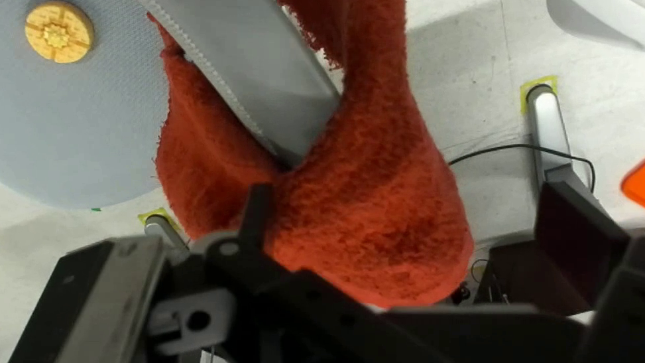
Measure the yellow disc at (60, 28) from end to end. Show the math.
Real size ≈ 7.5 cm
Opposite edges: (45, 58), (72, 5)
Apparent size = √((72 - 45)² + (58 - 5)²) = 59 px
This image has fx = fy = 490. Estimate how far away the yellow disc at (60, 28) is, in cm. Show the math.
Distance = focal length · real size / apparent size = 490 · 7.5 / 59 = 62.3 cm
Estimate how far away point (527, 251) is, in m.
1.423
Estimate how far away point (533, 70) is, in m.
1.176
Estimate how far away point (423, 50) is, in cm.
113.8
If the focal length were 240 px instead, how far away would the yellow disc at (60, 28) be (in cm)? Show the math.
Distance = focal length · real size / apparent size = 240 · 7.5 / 59 = 30.5 cm
